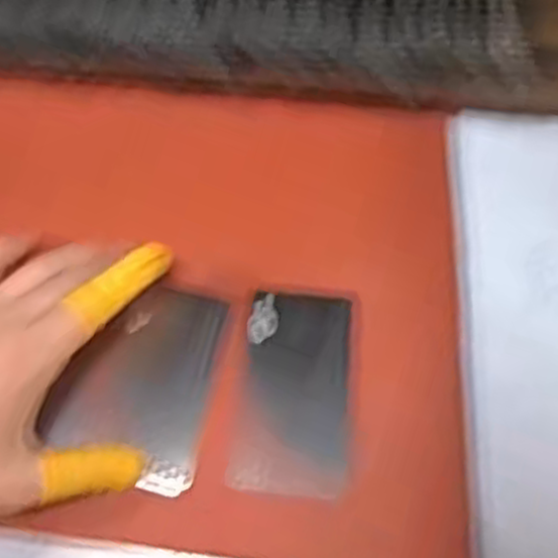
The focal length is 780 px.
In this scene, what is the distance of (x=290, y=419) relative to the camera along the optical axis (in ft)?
1.188

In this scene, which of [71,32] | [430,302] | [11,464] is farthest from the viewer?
[430,302]

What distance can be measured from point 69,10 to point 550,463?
294mm

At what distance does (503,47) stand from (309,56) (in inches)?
3.33

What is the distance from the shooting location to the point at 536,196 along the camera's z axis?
0.409m

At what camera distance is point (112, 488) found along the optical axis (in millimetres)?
339

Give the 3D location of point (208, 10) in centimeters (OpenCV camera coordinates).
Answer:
(-3.3, -12.5, 35.0)

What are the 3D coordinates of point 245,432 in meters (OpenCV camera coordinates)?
(-0.016, 0.065, 0.357)

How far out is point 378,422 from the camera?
0.365 m

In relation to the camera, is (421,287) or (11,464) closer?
(11,464)

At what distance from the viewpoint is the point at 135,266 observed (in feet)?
1.104

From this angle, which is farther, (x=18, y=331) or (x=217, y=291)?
(x=217, y=291)

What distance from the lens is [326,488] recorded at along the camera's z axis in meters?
0.359

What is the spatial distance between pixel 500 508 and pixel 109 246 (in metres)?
0.207

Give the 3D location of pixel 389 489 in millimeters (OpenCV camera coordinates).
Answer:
(46, 88, 359)

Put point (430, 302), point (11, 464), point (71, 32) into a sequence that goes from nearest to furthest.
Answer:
point (11, 464), point (71, 32), point (430, 302)

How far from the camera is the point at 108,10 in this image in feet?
1.134

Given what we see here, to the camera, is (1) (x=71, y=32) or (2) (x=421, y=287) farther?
(2) (x=421, y=287)

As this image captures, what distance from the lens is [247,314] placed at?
0.375 m

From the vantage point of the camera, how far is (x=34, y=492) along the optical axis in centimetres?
32.0

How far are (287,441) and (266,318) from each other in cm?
5.5

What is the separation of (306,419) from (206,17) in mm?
188

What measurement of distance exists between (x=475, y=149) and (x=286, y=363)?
0.506ft
